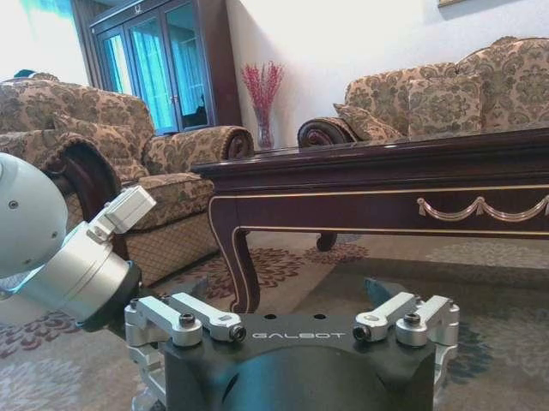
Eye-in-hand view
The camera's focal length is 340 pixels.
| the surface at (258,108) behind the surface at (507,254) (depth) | 1.70 m |
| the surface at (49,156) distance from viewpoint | 0.99 m |
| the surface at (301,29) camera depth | 2.87 m |
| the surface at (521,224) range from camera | 0.65 m |
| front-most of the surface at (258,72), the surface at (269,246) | The surface at (269,246) |
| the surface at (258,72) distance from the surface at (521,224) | 2.69 m |
